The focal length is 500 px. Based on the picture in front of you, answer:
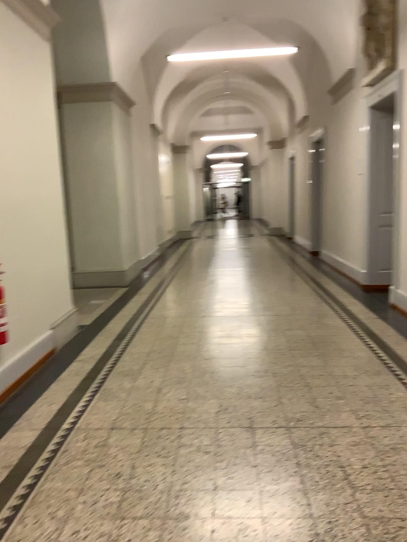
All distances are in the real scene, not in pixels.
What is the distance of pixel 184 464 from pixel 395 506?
96 centimetres

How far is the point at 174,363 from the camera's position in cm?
392

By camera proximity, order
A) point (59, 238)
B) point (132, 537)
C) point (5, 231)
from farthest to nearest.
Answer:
1. point (59, 238)
2. point (5, 231)
3. point (132, 537)

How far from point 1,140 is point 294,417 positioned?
2.70 metres

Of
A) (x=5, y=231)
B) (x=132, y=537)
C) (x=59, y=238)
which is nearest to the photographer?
(x=132, y=537)

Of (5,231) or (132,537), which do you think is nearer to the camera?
(132,537)

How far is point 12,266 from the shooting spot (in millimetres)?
3602

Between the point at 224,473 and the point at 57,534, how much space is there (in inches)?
30.9

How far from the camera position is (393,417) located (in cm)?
289

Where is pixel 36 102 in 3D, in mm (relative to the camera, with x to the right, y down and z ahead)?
(-1416, -1426, 4178)

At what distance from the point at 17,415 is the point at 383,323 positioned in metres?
3.44

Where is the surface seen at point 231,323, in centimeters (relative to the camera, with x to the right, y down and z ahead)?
(28, 52, 498)

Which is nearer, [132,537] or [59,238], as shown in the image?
[132,537]

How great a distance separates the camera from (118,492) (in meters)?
2.24

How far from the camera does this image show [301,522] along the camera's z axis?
6.53 ft

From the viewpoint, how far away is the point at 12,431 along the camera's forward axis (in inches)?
112

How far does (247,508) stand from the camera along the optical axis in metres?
2.09

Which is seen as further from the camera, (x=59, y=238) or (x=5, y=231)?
(x=59, y=238)

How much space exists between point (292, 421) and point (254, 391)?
1.60 feet

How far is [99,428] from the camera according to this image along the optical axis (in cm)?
286

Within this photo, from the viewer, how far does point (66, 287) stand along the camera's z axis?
4.96 meters

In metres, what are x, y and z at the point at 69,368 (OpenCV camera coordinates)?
(-1.04, 0.75, 3.86)

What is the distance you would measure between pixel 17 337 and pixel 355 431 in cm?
241
